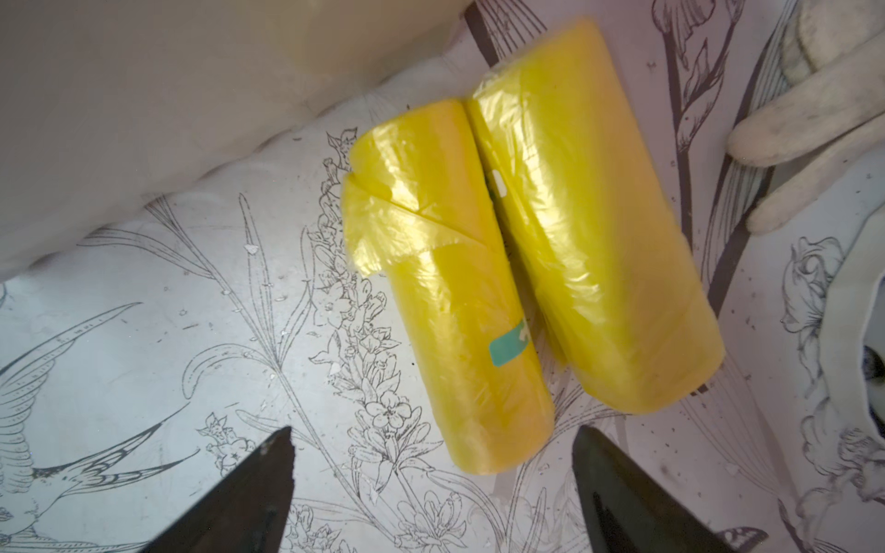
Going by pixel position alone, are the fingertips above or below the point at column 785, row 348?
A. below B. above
A.
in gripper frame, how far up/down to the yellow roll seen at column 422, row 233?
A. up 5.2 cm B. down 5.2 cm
A.
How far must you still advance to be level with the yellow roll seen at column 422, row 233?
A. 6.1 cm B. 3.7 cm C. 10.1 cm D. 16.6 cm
B.
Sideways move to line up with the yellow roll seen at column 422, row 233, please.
Left 0.5 cm.
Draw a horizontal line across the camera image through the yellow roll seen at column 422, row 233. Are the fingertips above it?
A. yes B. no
B.
